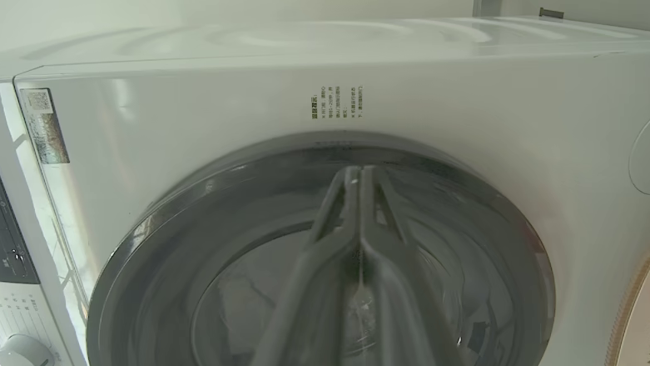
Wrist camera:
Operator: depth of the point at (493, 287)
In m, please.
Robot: 0.432 m
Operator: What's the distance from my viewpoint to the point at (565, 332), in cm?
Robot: 49.5 cm
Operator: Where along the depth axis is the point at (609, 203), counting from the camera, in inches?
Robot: 16.7 in
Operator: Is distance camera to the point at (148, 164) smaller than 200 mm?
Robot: no
